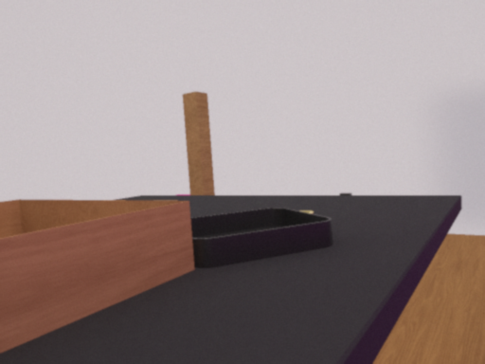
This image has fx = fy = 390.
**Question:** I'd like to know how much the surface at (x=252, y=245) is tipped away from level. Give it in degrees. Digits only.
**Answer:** 90

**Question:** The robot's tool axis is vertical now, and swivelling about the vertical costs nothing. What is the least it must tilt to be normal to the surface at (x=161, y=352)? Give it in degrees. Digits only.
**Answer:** 0

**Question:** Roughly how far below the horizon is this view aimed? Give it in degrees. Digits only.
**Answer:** 4

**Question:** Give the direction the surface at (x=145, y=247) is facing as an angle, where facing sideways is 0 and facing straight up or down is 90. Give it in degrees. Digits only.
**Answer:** 0

